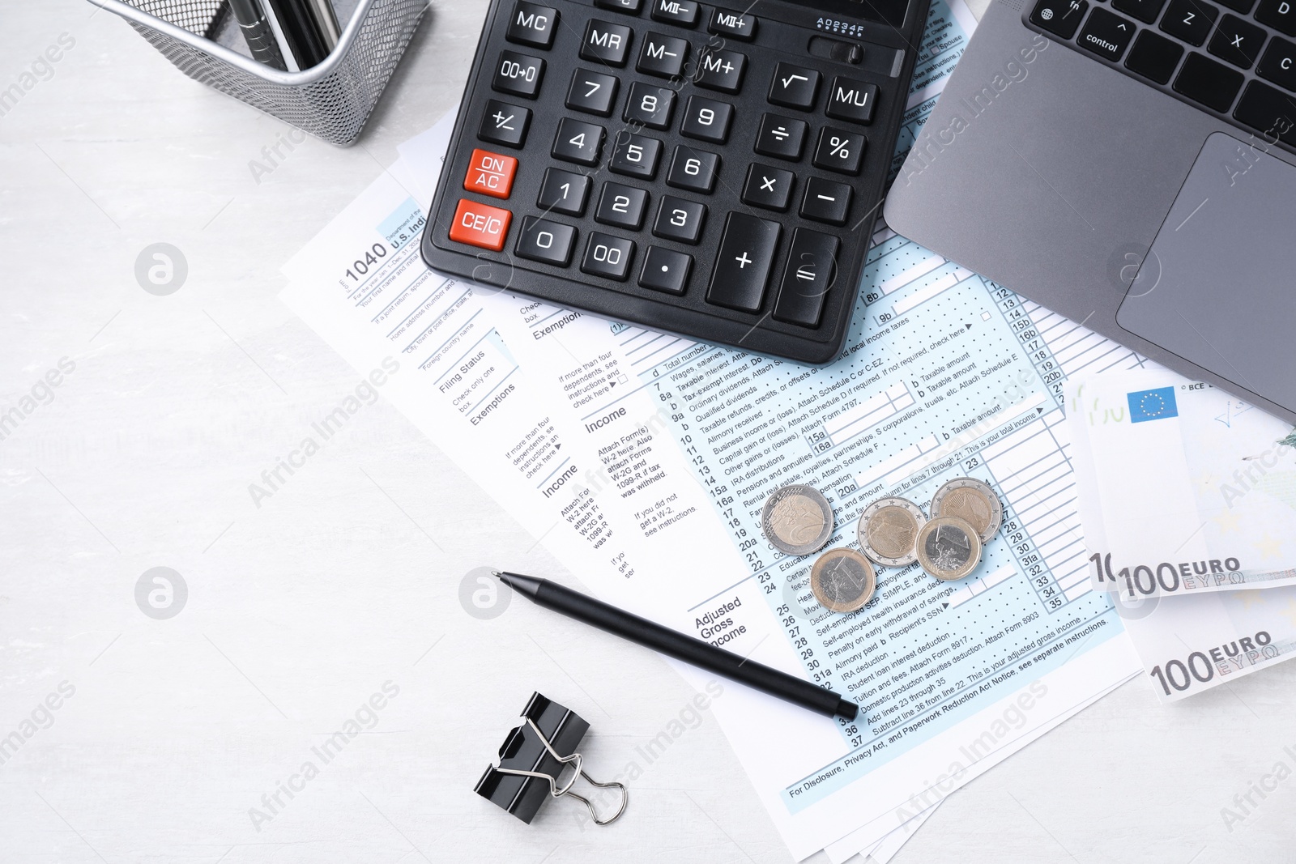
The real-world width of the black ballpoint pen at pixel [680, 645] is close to 0.01 meters.
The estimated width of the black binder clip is 0.04 meters.
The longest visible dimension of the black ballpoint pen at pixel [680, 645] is 0.14 meters.
